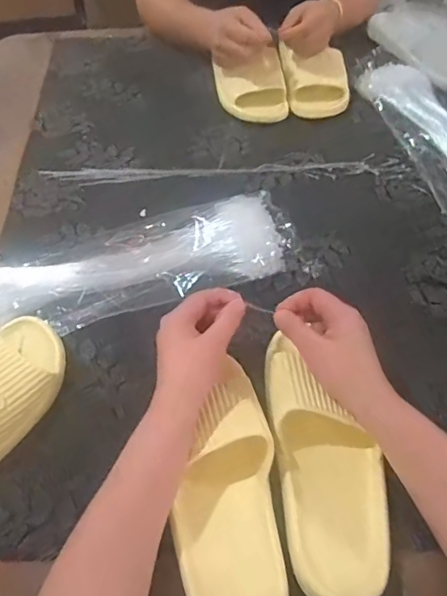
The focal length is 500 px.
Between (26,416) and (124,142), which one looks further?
(124,142)

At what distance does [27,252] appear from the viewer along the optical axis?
620 mm

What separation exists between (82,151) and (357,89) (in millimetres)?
447

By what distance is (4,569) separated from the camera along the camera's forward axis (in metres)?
0.432

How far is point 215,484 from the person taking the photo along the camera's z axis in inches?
18.15

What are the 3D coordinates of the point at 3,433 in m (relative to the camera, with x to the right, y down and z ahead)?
(-0.205, 0.125, 0.455)

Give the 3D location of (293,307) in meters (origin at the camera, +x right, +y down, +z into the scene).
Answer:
(0.069, 0.009, 0.500)

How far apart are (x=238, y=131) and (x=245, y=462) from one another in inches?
20.16

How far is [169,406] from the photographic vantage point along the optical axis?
435 millimetres

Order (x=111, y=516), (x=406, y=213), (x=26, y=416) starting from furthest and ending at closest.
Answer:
(x=406, y=213), (x=26, y=416), (x=111, y=516)

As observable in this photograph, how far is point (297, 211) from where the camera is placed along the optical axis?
0.658 m

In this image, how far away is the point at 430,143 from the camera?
74.0 cm

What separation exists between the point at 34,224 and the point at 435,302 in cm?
51.6

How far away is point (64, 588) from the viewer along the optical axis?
37.6 centimetres

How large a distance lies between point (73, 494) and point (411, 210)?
21.23 inches

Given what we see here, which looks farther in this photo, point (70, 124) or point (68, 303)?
point (70, 124)

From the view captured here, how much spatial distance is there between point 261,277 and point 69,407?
0.862 feet

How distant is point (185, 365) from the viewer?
0.446 meters

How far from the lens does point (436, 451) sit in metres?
0.427

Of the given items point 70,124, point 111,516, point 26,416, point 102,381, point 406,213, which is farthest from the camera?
point 70,124

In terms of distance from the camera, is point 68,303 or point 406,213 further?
point 406,213

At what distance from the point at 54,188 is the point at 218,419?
426 mm

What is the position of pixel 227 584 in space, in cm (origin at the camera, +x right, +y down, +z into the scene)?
(0.2, 23.0, 41.2)
